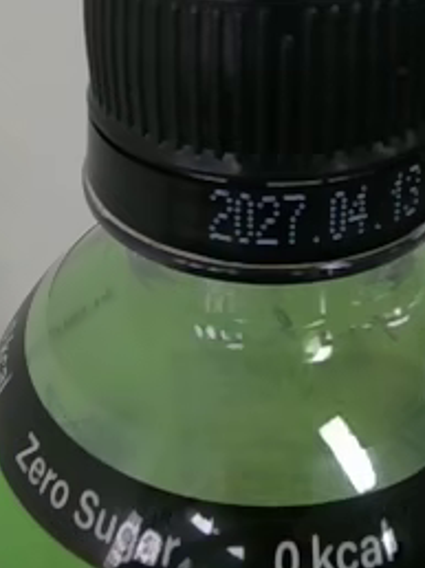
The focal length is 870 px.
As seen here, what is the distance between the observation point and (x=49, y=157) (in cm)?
25.7

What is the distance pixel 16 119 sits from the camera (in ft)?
0.792

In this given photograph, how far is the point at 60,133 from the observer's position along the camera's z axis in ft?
0.832

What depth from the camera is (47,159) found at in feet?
0.842

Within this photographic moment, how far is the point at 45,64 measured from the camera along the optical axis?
0.774ft

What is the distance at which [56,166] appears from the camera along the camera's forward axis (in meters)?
0.260
